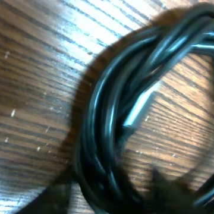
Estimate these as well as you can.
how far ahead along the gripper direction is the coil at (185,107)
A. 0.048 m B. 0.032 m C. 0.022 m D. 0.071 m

B

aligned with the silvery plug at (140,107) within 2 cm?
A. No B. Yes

A

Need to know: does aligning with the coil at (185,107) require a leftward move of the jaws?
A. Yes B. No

B

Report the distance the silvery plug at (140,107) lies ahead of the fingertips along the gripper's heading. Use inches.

0.5 in

